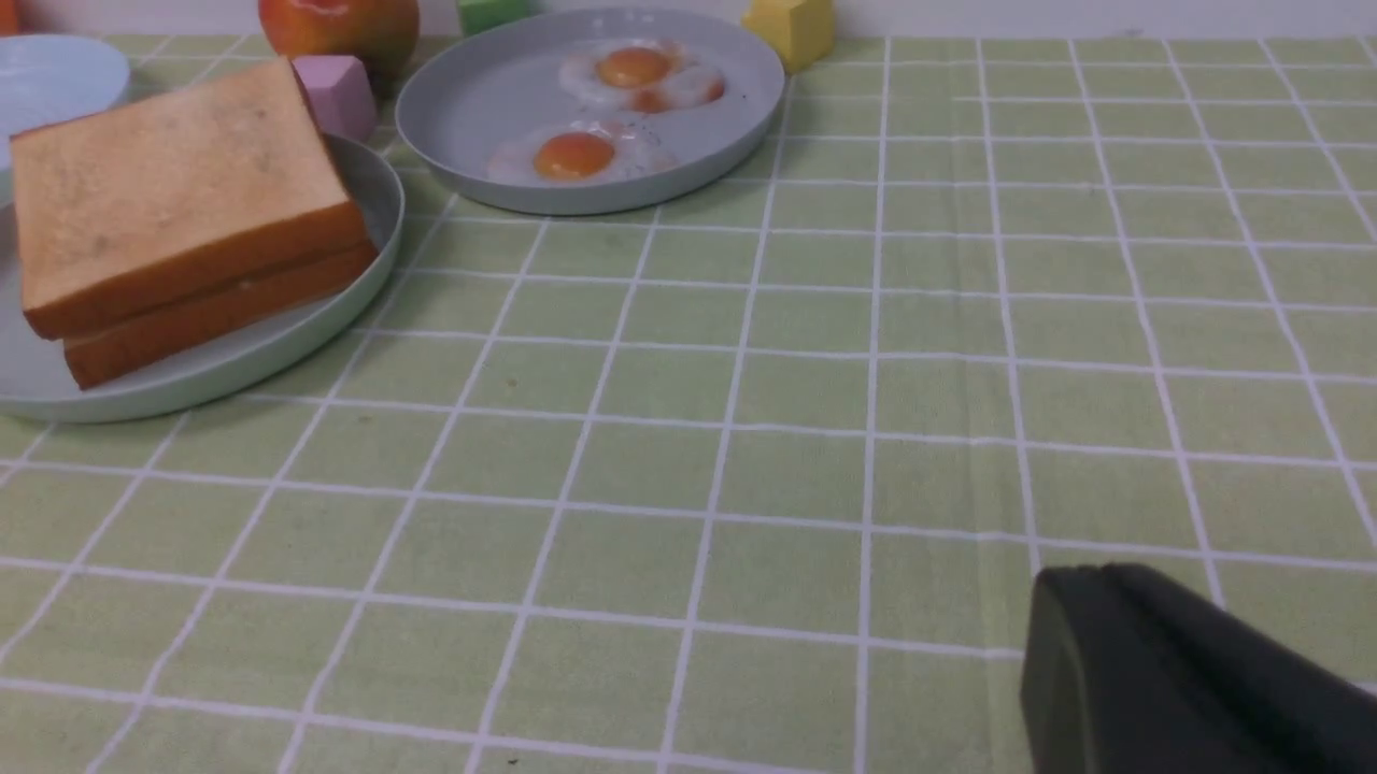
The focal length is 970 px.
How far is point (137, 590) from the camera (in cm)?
29.5
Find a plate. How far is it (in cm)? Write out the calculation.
Pixel: (485, 95)
Edges: (396, 117), (778, 105)
Span in the image = √((778 - 396)² + (117 - 105)²) = 382 px
True span ≈ 18.3 cm
Depth = focal length × true span / span in the image = 970 × 18.3 / 382 = 46.5 cm
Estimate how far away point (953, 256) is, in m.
0.389
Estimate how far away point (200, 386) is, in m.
0.340
